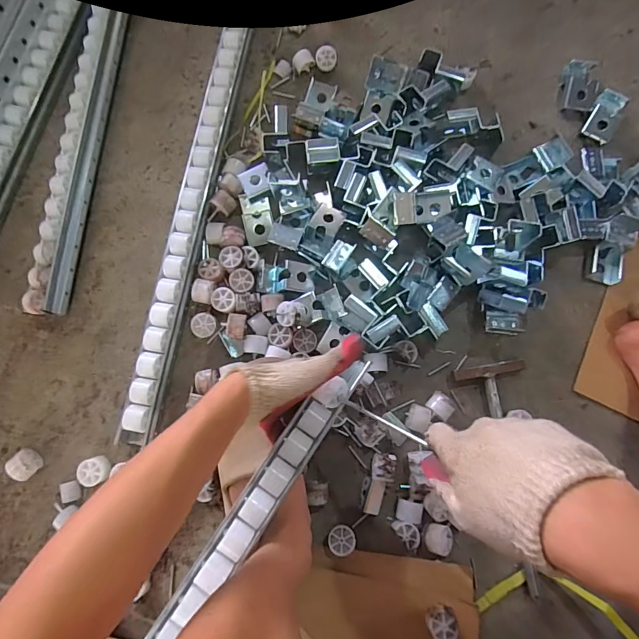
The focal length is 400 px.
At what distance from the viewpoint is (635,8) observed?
73.5 centimetres

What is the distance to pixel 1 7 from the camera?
598 mm

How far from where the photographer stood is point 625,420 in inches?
22.39

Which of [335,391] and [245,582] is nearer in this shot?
[245,582]

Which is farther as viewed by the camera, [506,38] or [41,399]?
[506,38]

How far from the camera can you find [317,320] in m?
0.58

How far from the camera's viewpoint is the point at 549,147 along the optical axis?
629 millimetres

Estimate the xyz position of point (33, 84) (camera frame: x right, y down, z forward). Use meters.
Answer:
(-0.457, -0.377, 0.646)

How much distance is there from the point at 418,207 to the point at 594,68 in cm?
43.4

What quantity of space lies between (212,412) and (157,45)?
27.18 inches

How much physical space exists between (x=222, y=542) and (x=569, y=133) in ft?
2.58

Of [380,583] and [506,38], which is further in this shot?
[506,38]

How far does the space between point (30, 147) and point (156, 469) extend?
2.035 feet

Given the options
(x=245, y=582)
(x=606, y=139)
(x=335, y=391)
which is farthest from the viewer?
(x=606, y=139)

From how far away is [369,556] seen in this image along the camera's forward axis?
53.0cm

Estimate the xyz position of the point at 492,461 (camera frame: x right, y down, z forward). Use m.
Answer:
(0.115, 0.095, 0.269)

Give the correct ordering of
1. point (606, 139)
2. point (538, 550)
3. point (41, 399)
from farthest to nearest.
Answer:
1. point (606, 139)
2. point (41, 399)
3. point (538, 550)

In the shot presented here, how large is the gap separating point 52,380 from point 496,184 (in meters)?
0.72

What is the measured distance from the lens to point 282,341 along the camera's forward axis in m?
0.57

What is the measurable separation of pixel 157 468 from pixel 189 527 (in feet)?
0.98

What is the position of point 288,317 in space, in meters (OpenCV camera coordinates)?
(-0.043, -0.003, 0.559)

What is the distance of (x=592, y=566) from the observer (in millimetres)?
209

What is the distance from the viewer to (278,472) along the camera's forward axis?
0.43 meters
